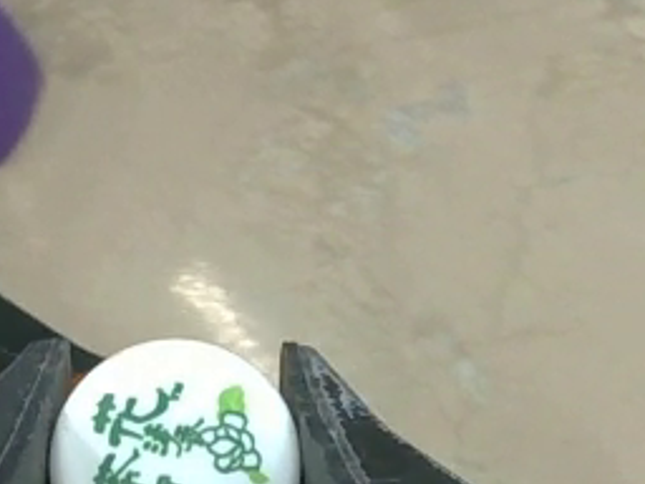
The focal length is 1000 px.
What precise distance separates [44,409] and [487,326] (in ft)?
1.499

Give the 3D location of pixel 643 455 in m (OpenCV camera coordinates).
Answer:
(0.159, 0.107, 0.521)

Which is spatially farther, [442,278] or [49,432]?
[442,278]

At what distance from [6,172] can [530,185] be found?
1.043 ft

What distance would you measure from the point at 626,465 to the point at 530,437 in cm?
4.7

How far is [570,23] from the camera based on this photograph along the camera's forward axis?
63.7 cm

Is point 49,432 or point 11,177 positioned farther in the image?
point 11,177

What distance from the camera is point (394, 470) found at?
9.7cm

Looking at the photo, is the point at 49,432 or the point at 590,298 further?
the point at 590,298

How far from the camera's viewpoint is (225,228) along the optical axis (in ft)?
1.919

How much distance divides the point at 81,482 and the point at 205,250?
1.548ft

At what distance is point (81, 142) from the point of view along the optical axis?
0.615 m

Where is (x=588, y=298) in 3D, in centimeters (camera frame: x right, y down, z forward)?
(14.1, 3.1, 55.7)

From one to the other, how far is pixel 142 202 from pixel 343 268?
0.423 feet

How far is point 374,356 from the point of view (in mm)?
548

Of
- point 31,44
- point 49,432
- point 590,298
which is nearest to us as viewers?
point 49,432

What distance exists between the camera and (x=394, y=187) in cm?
59.2

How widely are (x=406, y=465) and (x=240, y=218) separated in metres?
0.493

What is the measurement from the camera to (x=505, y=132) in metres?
0.605

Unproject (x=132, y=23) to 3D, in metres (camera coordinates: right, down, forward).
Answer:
(-0.128, -0.146, 0.654)

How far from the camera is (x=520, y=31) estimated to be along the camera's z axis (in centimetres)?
63.6

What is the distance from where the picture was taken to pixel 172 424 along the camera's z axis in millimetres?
113

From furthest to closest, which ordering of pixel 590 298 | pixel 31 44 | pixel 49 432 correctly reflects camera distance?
pixel 31 44
pixel 590 298
pixel 49 432
